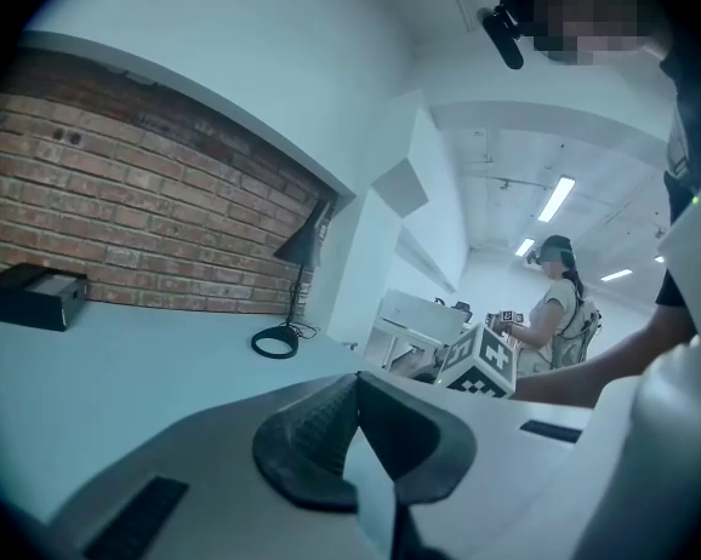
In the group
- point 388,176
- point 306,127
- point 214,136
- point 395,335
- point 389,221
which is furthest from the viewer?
point 395,335

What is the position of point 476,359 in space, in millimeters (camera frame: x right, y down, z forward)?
(119, 76, 145)

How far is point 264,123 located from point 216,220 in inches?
14.22

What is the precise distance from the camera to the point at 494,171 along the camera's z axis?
1983 mm

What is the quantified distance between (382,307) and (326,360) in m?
0.95

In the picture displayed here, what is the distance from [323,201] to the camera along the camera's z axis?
2.084ft

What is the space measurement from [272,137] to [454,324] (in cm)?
138.6

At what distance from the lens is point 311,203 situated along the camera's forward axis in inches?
32.89

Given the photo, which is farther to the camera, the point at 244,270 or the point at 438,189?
the point at 438,189

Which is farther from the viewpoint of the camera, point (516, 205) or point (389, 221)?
point (516, 205)

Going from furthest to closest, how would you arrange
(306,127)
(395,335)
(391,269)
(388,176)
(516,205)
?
(516,205)
(391,269)
(395,335)
(388,176)
(306,127)

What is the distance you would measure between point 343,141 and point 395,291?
107.5 cm

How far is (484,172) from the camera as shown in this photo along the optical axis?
2.10m

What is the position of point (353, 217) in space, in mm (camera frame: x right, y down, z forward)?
(14, -303, 859)

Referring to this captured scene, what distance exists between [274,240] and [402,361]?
249.6 centimetres

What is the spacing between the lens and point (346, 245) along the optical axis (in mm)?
859

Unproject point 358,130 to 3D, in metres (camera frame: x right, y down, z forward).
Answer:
(0.034, -0.730, 0.748)

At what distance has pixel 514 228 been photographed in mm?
3037

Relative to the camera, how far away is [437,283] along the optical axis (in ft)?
10.67

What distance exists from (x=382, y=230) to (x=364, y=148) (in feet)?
1.47

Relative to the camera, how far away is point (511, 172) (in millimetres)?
1838

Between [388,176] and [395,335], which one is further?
[395,335]

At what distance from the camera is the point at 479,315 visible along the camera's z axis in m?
4.26
